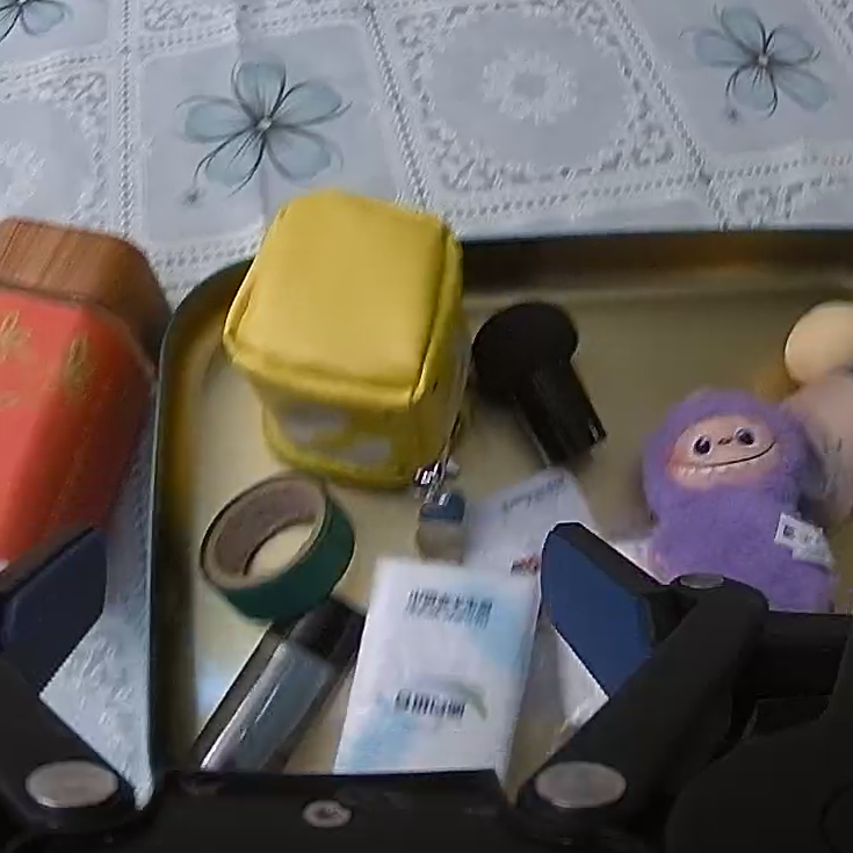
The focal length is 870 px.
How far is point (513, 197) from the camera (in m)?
0.355
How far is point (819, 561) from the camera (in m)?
0.223
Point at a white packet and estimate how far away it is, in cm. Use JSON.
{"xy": [443, 667], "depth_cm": 24.3}
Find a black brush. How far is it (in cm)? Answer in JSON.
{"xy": [542, 377], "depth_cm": 28.8}
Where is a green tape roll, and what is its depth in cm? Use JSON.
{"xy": [274, 546], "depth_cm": 27.0}
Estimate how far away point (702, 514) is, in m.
0.243
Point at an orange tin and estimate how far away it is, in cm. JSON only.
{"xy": [19, 412], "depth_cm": 25.7}
